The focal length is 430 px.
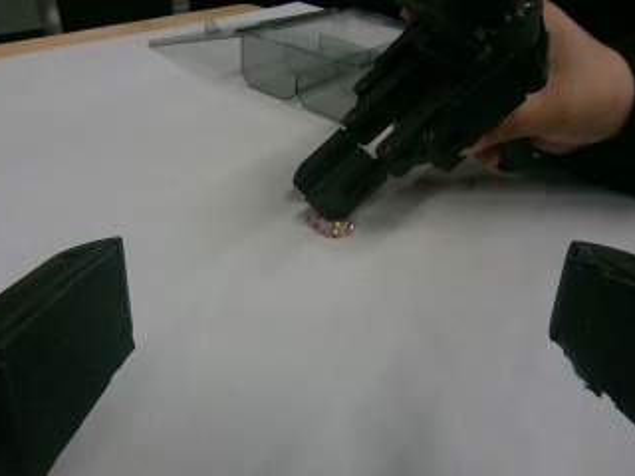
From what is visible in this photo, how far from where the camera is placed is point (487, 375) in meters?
0.174

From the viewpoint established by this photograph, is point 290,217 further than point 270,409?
Yes

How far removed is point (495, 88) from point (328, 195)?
93 mm

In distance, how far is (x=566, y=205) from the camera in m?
0.288

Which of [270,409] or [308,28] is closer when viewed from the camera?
[270,409]

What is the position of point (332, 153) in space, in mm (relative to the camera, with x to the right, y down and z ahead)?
(8, -47, 240)

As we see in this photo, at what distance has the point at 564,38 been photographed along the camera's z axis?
0.227 meters

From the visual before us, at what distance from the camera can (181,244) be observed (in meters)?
0.209

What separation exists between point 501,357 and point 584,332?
122 mm

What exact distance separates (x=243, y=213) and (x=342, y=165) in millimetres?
60

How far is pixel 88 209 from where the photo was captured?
8.66 inches

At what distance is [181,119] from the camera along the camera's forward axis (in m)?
0.311

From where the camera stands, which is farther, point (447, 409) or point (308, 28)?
point (308, 28)

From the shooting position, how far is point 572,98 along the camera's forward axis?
0.235 m

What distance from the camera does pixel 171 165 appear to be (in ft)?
0.862

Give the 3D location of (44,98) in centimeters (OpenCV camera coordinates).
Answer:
(-20.3, -10.4, 31.0)

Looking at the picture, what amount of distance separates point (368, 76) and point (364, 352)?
0.159m
